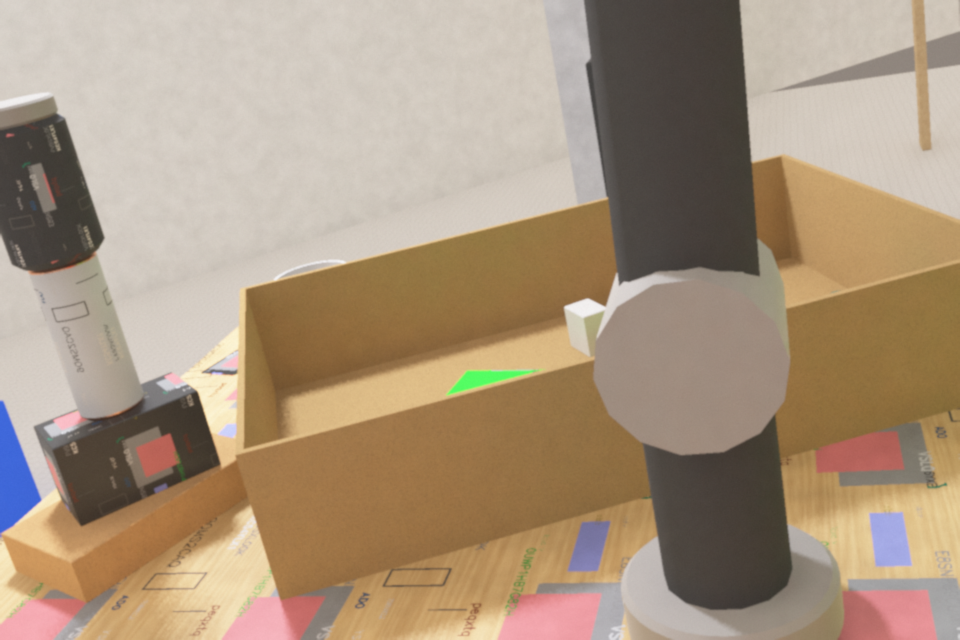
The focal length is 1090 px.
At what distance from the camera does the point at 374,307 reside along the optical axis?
45.14 inches

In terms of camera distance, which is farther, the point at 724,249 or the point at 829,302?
the point at 829,302

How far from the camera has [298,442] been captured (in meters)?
0.752

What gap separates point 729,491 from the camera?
596mm

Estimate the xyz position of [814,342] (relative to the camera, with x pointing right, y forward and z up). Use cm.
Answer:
(24.8, 80.8, -1.7)

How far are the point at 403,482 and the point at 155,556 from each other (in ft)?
0.796

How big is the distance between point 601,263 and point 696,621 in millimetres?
607

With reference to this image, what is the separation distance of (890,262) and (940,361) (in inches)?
7.77

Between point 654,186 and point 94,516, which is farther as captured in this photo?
point 94,516

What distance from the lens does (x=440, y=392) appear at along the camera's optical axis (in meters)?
1.068

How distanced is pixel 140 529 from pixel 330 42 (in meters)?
3.612

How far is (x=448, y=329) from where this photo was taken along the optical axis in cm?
117.1

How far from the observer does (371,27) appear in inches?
169.51

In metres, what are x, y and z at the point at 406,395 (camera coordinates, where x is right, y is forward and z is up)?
(-0.072, 1.077, -0.074)

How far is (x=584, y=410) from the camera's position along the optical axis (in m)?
0.788

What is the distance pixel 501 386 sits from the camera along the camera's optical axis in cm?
76.9

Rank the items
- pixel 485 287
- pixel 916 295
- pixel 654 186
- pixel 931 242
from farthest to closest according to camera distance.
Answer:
pixel 485 287 > pixel 931 242 > pixel 916 295 > pixel 654 186

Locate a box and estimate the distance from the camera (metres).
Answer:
(121, 532), 0.854 metres
